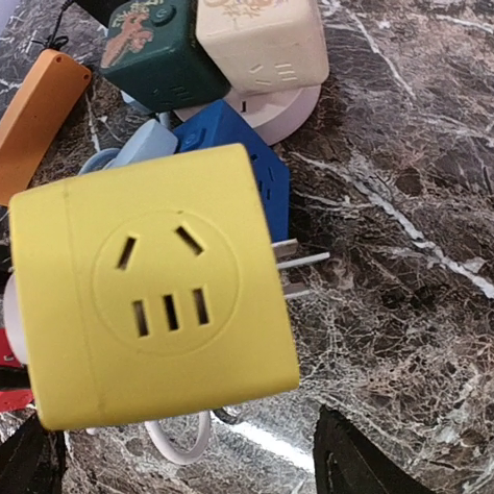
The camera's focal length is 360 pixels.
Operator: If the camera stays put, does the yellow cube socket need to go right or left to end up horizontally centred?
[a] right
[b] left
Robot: [a]
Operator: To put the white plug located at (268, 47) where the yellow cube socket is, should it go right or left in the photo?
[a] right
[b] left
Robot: [b]
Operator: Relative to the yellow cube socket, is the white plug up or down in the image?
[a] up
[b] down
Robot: [a]
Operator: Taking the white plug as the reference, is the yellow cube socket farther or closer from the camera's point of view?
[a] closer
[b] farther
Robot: [a]
